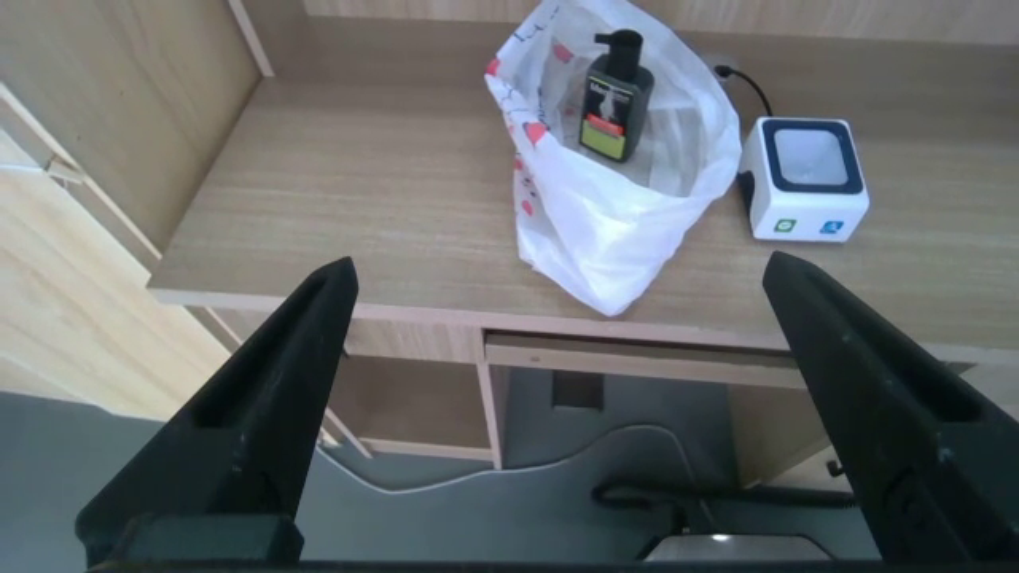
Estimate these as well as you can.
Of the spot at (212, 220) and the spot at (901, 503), the spot at (212, 220) is lower.
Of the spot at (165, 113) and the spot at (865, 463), the spot at (865, 463) is higher.
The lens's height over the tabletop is 15.9 inches.
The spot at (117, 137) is 3.3 inches above the tabletop.
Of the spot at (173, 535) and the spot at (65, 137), the spot at (65, 137) is lower.
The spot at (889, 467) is 12.5 inches above the tabletop.
